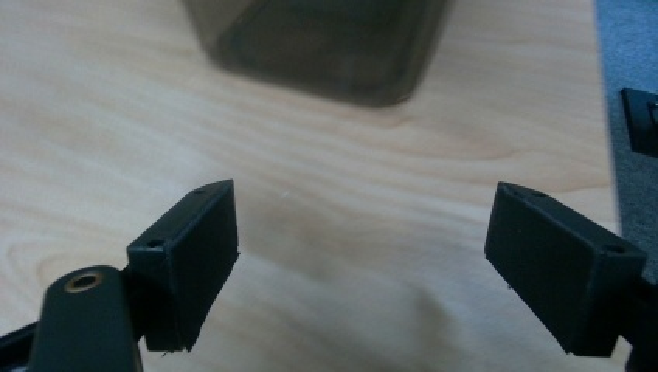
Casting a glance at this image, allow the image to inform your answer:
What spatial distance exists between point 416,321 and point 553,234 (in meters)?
0.057

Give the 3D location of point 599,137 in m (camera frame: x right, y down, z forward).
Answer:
(0.134, -0.024, 0.165)

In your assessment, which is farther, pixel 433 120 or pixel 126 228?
pixel 433 120

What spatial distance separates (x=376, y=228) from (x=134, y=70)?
161mm

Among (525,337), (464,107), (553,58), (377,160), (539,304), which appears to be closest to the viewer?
(539,304)

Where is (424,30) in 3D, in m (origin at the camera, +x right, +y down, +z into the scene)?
(0.062, -0.100, 0.217)

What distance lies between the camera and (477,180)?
0.148 metres

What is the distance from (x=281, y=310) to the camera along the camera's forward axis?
114 mm

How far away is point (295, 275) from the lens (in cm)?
12.2

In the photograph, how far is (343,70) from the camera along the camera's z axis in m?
0.187

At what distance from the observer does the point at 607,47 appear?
1.311m

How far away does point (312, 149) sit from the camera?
0.156 meters

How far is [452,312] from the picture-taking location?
0.115 meters

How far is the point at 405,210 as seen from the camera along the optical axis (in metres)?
0.138

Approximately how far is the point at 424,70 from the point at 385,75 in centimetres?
2.8

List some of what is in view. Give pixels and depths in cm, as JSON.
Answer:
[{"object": "box", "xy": [326, 47], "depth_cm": 20.3}]

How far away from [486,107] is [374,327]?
5.03 inches

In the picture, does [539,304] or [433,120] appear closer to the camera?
[539,304]
